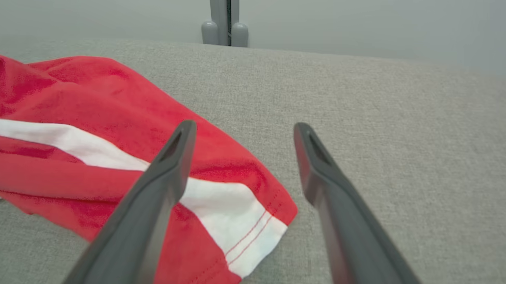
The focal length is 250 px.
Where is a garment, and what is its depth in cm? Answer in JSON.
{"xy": [49, 130], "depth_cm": 15.4}
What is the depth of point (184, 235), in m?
0.144
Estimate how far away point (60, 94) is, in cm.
16.6
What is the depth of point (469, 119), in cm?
23.3
